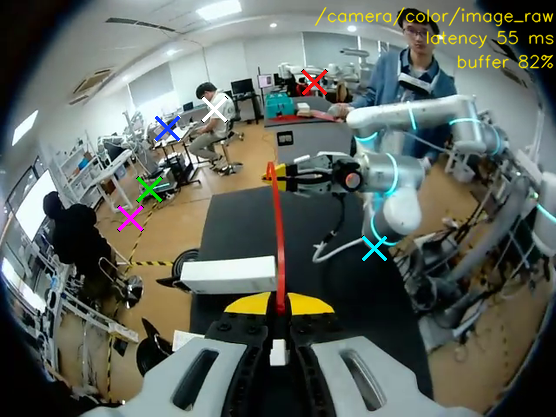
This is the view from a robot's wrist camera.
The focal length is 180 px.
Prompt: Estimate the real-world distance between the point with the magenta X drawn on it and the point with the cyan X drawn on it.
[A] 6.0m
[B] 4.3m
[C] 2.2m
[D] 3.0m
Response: [D] 3.0m

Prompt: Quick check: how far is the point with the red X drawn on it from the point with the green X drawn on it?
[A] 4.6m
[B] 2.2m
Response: [A] 4.6m

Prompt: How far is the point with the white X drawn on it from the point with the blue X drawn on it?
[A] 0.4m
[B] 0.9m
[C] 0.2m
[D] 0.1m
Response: [B] 0.9m

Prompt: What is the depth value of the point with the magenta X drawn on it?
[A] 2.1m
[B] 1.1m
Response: [A] 2.1m

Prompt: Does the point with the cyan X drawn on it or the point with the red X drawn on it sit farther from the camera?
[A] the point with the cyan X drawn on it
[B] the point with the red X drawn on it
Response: [B] the point with the red X drawn on it

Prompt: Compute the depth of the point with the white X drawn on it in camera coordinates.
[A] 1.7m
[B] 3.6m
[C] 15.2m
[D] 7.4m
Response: [A] 1.7m

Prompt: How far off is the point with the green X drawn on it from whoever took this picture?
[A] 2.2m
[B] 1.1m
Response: [A] 2.2m

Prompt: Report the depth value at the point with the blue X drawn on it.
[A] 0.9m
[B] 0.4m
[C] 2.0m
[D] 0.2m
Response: [C] 2.0m

